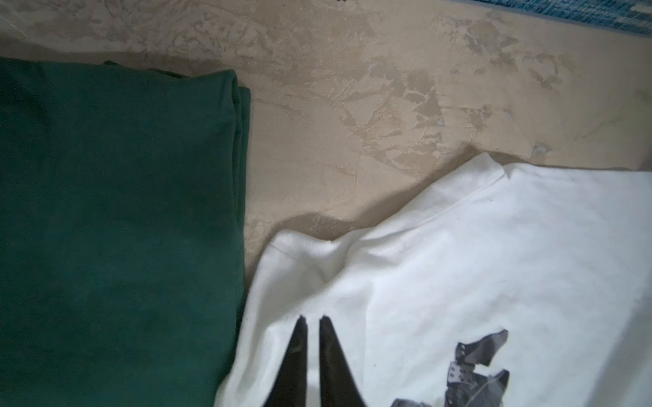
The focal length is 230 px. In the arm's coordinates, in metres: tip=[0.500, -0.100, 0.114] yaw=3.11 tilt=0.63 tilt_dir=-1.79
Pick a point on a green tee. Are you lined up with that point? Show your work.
Green tee: at (116, 229)
Going straight down, the gripper lands at: (295, 281)
Gap right in the image ≈ -0.122 m
Gap up in the image ≈ 0.039 m
Image right, in the arm's axes = (cos(yaw), sin(yaw)) = (cos(3.11), sin(3.11)) = (-1.000, 0.032)
Image up, in the arm's axes = (-sin(yaw), cos(yaw)) = (-0.032, -1.000)
Move = gap right · image right + gap up · image up = -0.122 · (-1.000, 0.032) + 0.039 · (-0.032, -1.000) = (0.121, -0.043) m
New position = tip + move = (0.500, -0.100) + (0.121, -0.043) = (0.621, -0.143) m
Distance to move = √(0.121² + (-0.043)²) = 0.128 m
Lined up (within 0.02 m)? 0.128 ≥ 0.02, so no
